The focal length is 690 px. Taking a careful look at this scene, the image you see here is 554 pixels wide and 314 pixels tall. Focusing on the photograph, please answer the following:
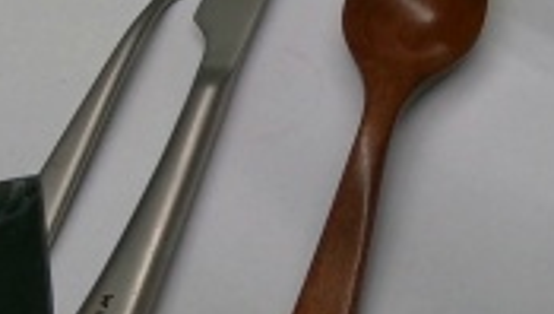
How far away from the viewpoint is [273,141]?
0.605ft

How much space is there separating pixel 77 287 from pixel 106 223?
0.060 feet

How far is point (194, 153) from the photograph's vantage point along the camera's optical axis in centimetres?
18.1

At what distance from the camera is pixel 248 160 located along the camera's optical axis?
0.181 meters

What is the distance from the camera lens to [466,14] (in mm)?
193

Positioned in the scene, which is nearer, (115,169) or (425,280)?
(425,280)

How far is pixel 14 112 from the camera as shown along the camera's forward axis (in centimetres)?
20.4

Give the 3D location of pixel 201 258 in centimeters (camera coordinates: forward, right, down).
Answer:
(16.3, -1.8, 2.4)

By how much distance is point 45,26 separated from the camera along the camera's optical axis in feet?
0.753

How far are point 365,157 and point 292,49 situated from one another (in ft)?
0.176

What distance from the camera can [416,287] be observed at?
0.151 m

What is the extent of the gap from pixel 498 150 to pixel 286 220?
0.188 feet

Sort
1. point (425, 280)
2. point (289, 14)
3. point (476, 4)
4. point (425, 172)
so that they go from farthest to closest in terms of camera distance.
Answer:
point (289, 14) > point (476, 4) > point (425, 172) > point (425, 280)

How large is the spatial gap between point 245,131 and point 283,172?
19 millimetres

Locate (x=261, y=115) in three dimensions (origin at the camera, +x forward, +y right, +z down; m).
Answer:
(0.191, -0.004, -0.011)

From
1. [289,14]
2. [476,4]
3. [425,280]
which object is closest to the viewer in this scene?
[425,280]

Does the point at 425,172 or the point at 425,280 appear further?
the point at 425,172

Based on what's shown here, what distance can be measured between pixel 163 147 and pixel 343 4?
70 mm

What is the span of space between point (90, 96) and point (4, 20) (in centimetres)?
5.8

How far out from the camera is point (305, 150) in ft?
0.593

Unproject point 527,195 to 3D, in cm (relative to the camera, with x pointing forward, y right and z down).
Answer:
(16.4, 6.0, 0.9)

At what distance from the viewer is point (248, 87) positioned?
0.654ft
